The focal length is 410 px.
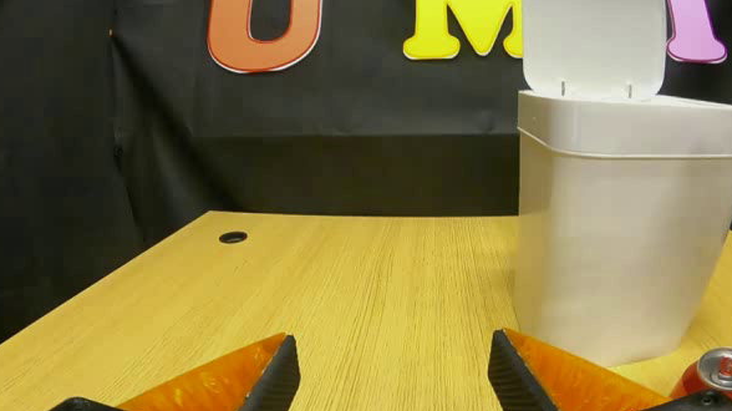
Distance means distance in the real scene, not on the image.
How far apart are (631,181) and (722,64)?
70.6 cm

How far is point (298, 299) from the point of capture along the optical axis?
1.460 feet

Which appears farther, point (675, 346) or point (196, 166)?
point (196, 166)

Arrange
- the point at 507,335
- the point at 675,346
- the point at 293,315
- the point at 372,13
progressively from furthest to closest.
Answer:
the point at 372,13 → the point at 293,315 → the point at 675,346 → the point at 507,335

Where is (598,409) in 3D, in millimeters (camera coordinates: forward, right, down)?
(81, 61, 65)

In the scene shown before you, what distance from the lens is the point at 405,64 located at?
66.0cm

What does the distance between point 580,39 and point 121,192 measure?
0.895m

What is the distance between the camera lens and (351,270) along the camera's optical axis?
1.682 feet

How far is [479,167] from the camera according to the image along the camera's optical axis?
2.237 ft

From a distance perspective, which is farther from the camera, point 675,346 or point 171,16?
point 171,16

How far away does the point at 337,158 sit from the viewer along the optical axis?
710 millimetres

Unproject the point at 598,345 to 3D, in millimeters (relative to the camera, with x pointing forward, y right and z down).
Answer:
(270, 187, 136)

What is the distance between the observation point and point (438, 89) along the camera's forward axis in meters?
0.661

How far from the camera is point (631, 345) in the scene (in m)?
0.264

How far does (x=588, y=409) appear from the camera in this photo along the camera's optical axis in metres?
0.082

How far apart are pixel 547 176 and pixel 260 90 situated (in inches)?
22.98

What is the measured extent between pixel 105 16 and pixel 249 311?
74.4cm

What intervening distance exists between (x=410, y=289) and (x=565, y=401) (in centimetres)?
37.7

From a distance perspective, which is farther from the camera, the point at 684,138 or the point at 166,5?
the point at 166,5

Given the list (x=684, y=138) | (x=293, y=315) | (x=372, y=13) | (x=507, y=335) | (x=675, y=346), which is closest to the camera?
(x=507, y=335)

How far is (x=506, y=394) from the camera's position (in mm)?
117

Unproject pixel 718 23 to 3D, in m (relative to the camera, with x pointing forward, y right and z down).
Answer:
(0.489, 0.726, -0.417)

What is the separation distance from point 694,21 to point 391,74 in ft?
2.093
